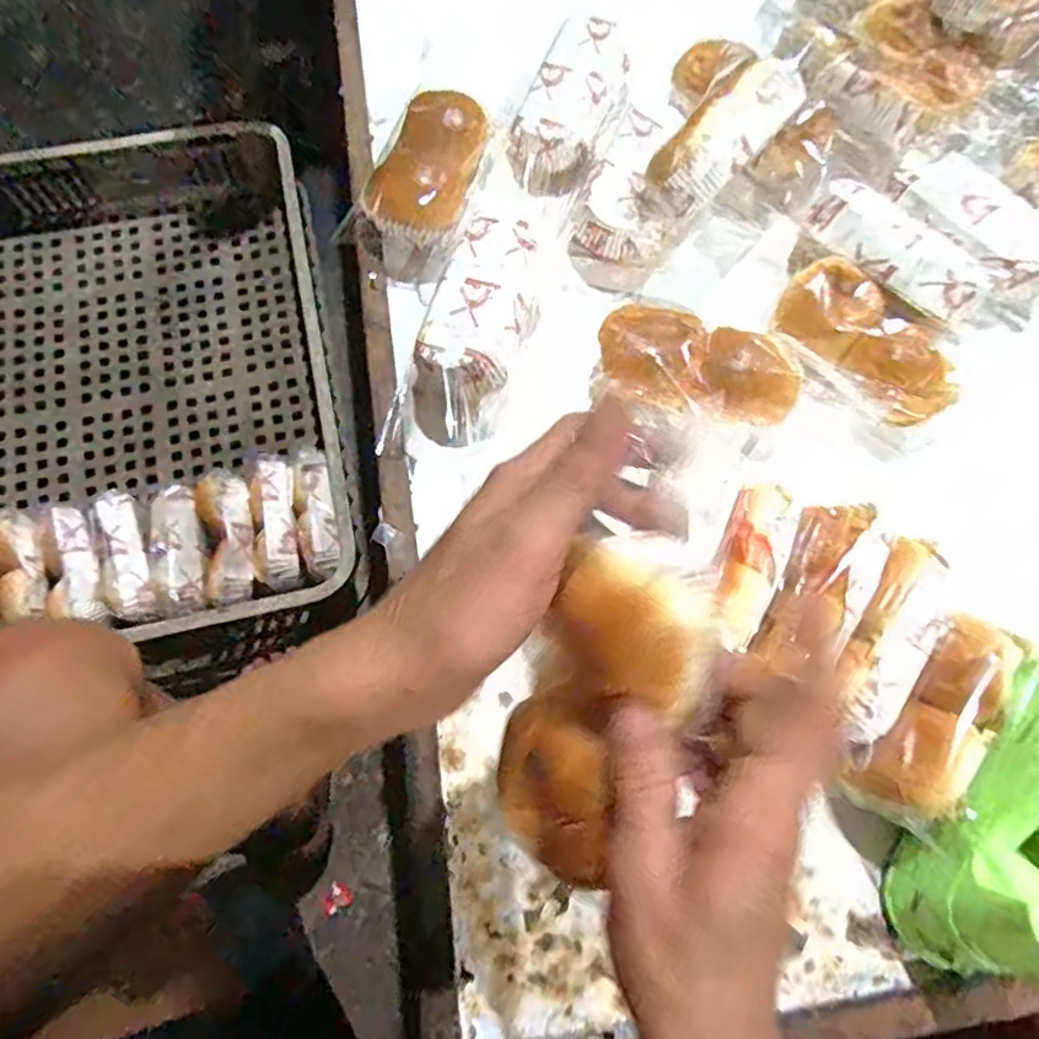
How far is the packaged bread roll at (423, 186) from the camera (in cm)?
52.4
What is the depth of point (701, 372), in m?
0.467
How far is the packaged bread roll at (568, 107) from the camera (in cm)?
55.9
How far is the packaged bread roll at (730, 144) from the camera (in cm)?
47.8
